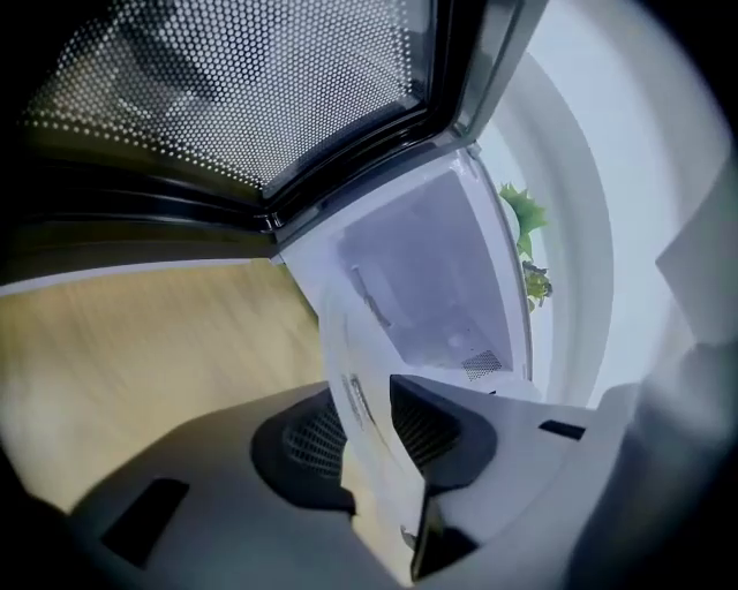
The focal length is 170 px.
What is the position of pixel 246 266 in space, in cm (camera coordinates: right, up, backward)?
(-12.6, 2.9, -15.4)

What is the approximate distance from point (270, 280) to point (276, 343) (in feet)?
0.232

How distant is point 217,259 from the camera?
125 mm

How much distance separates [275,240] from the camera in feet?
0.503

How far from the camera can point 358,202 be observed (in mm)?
158

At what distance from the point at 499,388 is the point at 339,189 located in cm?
33.9

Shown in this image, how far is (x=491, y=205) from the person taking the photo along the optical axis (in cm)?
14.7

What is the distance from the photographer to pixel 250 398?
10.9cm

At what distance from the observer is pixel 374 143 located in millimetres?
100

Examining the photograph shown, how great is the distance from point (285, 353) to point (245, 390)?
0.185ft

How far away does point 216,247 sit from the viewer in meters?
0.107

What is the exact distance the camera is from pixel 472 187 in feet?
0.475

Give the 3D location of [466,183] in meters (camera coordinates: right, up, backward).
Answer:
(0.096, 0.112, -0.145)

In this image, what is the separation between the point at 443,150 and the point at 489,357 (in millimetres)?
295

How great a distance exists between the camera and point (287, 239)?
0.163 meters

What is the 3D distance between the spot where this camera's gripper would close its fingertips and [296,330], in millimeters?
122

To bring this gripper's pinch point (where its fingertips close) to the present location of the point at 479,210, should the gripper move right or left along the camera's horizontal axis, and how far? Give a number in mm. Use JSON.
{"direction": "right", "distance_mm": 104}

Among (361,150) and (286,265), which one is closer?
(361,150)

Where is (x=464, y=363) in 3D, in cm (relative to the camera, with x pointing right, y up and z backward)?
(16.4, -12.1, -27.2)

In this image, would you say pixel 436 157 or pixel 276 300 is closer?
pixel 436 157

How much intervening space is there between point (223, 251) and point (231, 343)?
78mm

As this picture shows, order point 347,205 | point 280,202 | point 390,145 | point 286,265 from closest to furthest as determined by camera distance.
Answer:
point 390,145 < point 280,202 < point 347,205 < point 286,265

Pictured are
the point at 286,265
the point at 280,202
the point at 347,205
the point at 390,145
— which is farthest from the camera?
the point at 286,265

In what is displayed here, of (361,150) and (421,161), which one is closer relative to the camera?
(361,150)

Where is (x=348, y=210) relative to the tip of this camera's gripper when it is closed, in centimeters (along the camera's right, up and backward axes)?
(-3.0, 13.8, -5.2)

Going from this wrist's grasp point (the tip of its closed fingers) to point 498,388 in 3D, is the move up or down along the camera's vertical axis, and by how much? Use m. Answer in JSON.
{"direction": "down", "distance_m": 0.096}

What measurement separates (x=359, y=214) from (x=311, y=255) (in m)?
0.070
